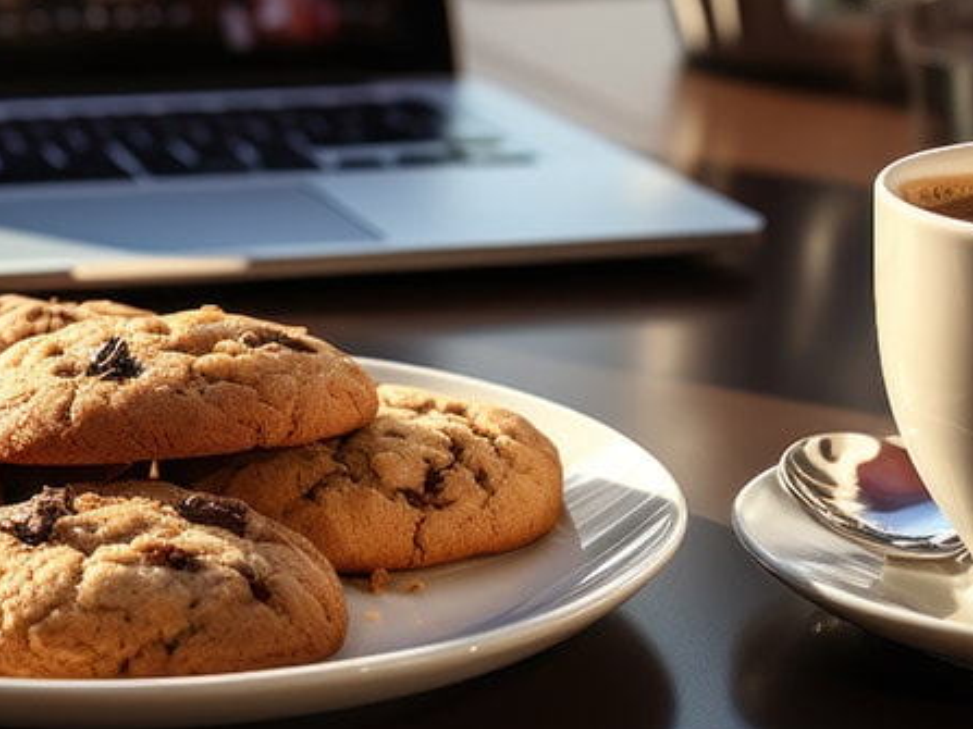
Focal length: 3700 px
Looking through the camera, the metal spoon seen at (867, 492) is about 73.4 cm away.
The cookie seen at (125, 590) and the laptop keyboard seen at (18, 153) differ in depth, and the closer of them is the cookie.
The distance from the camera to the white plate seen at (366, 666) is 63.9 cm.
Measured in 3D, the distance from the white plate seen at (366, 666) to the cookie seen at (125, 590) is 4.5 cm.
